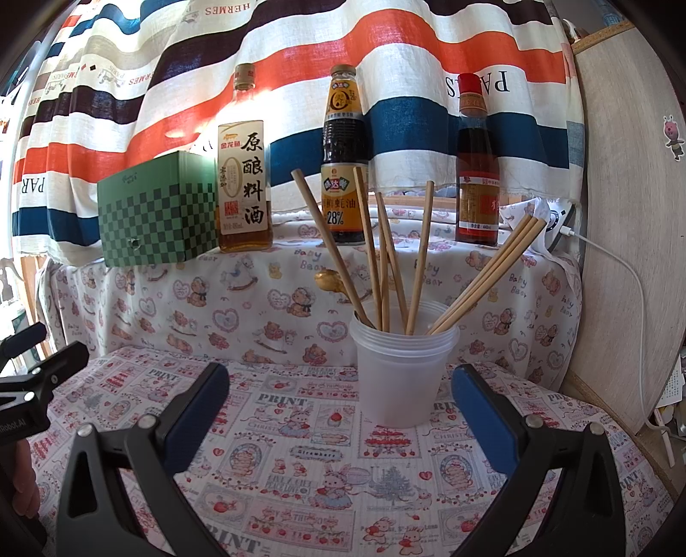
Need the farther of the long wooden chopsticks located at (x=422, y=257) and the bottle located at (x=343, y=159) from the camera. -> The bottle
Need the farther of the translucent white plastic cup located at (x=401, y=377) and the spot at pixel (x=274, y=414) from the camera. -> The spot at pixel (x=274, y=414)
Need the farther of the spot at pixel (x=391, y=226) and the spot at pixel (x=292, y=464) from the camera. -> The spot at pixel (x=391, y=226)
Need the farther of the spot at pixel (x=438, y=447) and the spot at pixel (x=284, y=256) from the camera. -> The spot at pixel (x=284, y=256)
